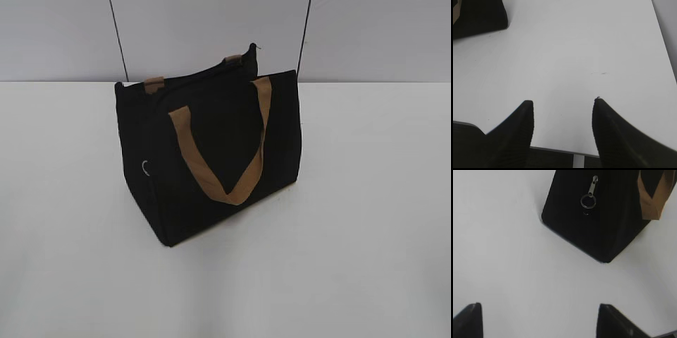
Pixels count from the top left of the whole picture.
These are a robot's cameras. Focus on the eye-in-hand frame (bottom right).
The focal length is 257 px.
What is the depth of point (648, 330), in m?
0.36
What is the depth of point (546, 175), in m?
0.58
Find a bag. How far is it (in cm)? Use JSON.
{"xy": [608, 194], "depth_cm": 38.5}
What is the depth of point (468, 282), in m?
0.40
